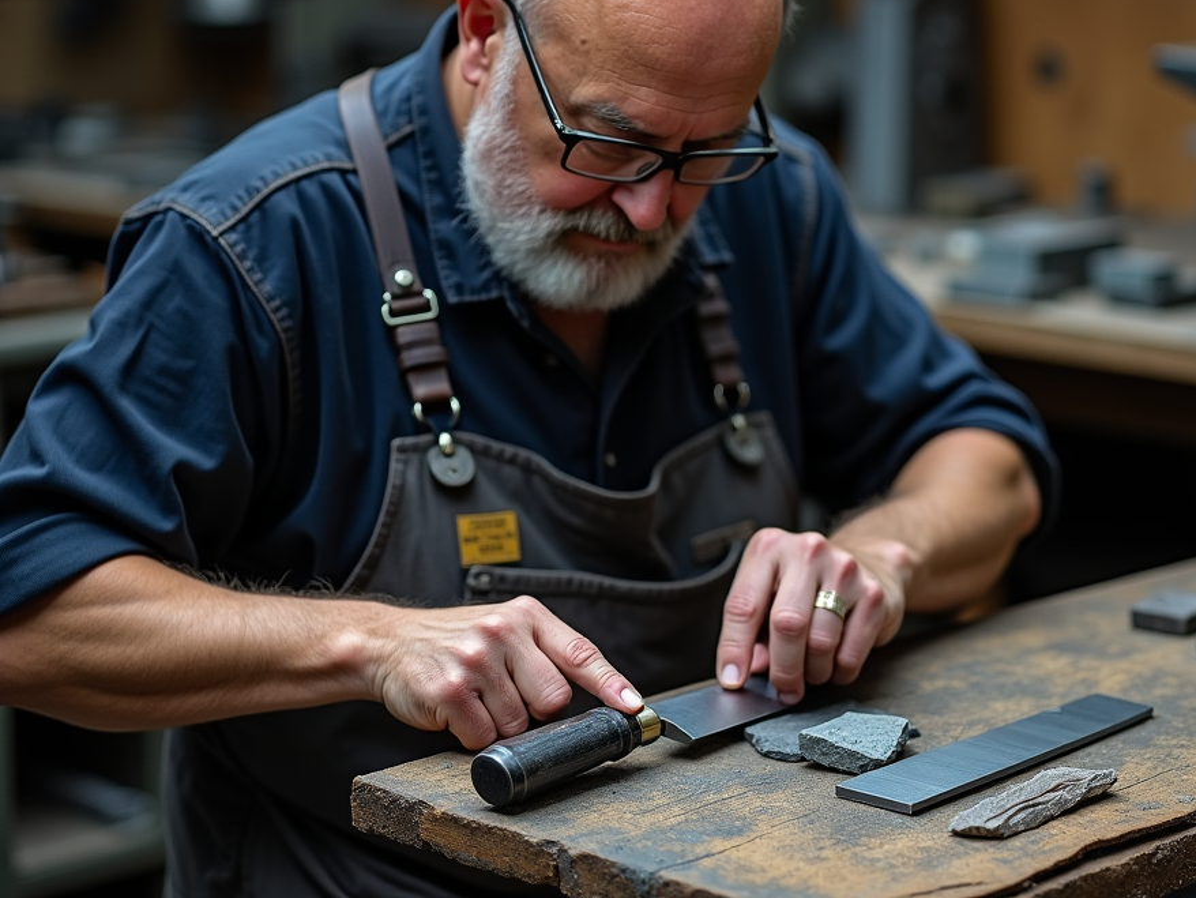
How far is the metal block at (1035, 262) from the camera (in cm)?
276.3
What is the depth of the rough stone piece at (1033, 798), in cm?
182.5
